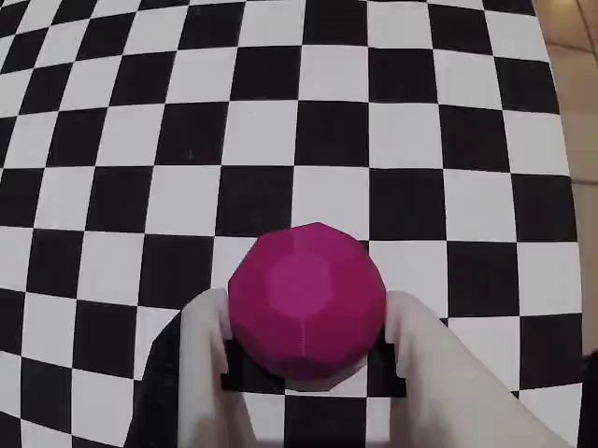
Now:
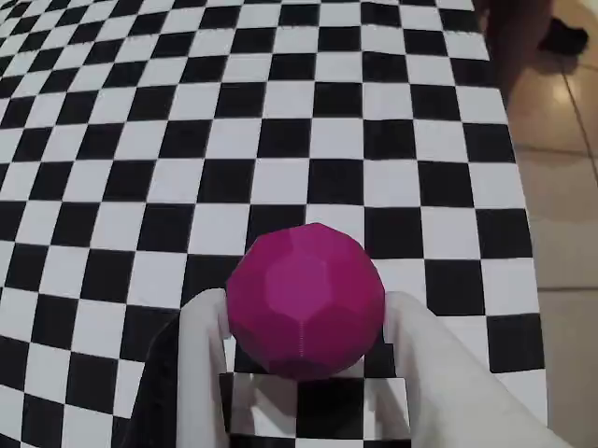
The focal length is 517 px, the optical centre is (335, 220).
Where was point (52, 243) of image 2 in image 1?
[21, 112]
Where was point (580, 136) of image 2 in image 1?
[585, 33]
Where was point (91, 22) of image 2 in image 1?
out of view
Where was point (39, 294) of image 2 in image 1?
[4, 170]
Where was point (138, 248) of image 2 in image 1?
[111, 104]
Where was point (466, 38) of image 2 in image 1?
out of view
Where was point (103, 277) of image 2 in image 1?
[71, 140]
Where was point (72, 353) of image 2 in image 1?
[35, 231]
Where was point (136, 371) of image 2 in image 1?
[103, 244]
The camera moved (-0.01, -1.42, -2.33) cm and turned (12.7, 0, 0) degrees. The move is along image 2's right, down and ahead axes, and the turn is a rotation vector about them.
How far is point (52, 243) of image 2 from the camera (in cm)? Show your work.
In image 1: (21, 112)
Lens distortion: too large to triangulate
Depth ~ 17.0 cm
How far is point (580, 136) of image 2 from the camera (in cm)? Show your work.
In image 1: (585, 33)
Lens distortion: too large to triangulate
Depth ~ 127.7 cm
